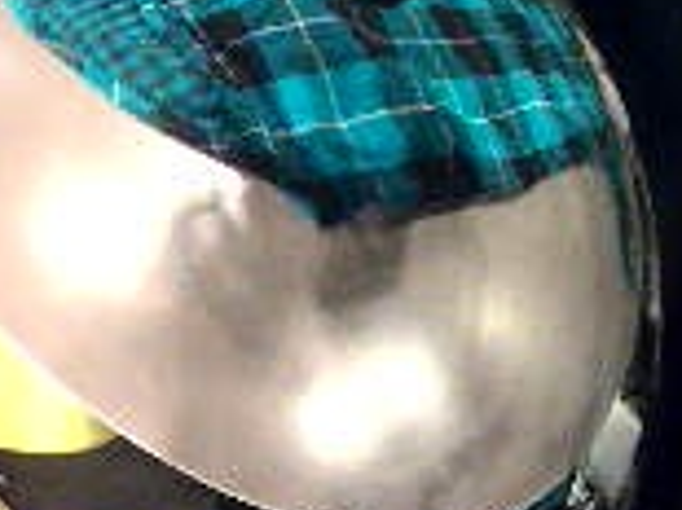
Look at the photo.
Operator: In this picture, how far from the camera is the spot at pixel [94, 32] (inches)? No need to be exact.
Robot: 5 inches.
Operator: How far is the spot at pixel [239, 208] from me, looking through this camera (inches)? No need to be exact.
Robot: 6 inches.
Operator: How far into the scene is the spot at pixel [59, 507], counting from the camera (inches)? No need to be exact.
Robot: 26 inches.
Operator: Is it the case that the spot at pixel [349, 173] lies farther from the camera than the spot at pixel [72, 459]? Reply YES or NO.
Robot: NO.
Operator: From this vantage point, how far off is the spot at pixel [310, 507] (inches)? No need to be exact.
Robot: 6 inches.
Operator: What's the camera depth reading for the spot at pixel [217, 125] (inches)? No need to be exact.
Robot: 5 inches.
Operator: Estimate the true distance between the spot at pixel [310, 507] and the spot at pixel [94, 32]. (Unit: inches) No need to be exact.
Robot: 10 inches.
